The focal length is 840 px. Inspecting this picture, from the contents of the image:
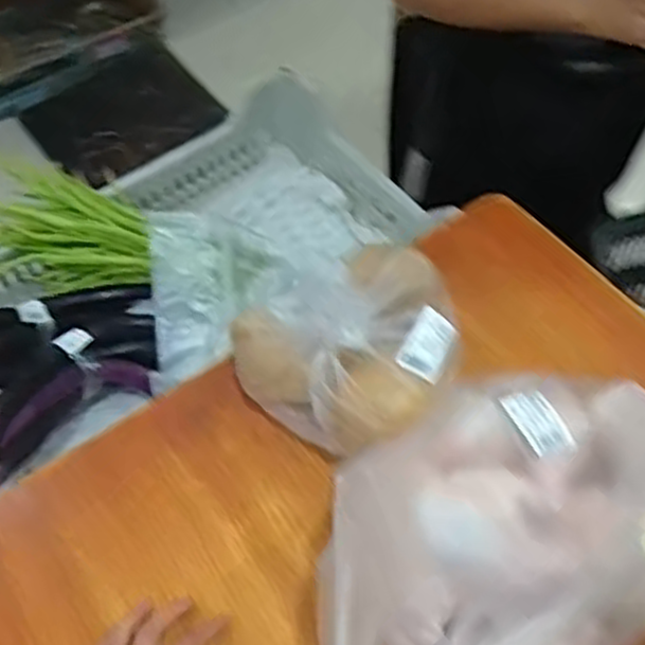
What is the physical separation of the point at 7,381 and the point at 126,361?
0.125 m

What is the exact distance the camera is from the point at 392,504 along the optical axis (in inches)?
20.89

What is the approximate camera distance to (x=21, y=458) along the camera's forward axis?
2.575 ft

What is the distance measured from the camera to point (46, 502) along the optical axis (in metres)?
0.625

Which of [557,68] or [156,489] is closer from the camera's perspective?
[156,489]

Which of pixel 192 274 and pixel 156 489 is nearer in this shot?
pixel 156 489

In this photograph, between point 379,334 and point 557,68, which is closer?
point 379,334

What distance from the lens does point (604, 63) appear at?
1.011 meters

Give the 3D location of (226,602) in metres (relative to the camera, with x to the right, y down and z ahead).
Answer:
(-0.070, 0.201, 0.609)

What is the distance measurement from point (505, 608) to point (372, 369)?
0.607 feet

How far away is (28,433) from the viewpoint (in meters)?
0.793

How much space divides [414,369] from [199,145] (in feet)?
1.674

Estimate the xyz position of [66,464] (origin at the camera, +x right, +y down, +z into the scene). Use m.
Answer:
(-0.198, 0.109, 0.644)

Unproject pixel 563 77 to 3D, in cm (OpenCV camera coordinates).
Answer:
(30.9, -31.4, 107.8)

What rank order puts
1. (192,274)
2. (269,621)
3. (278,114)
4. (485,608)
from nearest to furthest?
(485,608) < (269,621) < (192,274) < (278,114)

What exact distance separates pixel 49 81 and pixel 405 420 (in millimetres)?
1825

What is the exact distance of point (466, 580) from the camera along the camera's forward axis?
533 millimetres

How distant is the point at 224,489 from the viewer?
0.651 meters

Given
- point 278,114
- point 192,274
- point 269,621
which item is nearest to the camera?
point 269,621

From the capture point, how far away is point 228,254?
0.922m

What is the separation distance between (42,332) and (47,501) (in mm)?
293

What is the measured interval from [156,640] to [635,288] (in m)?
1.207

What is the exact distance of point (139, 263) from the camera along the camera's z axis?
0.927 m
